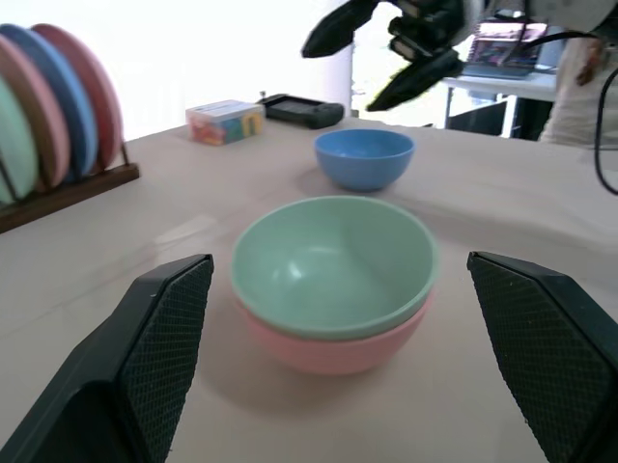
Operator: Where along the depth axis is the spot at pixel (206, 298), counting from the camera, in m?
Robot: 0.098 metres from the camera.
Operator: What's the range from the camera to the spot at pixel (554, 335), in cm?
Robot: Its depth is about 6.8 centimetres.
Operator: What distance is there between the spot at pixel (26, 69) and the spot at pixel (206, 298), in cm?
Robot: I get 49.1 centimetres.
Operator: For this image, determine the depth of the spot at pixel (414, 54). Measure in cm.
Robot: Maybe 30.4 centimetres.
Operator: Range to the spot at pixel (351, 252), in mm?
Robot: It's about 316 millimetres away.
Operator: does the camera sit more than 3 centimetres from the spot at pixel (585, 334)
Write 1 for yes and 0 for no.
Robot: 1
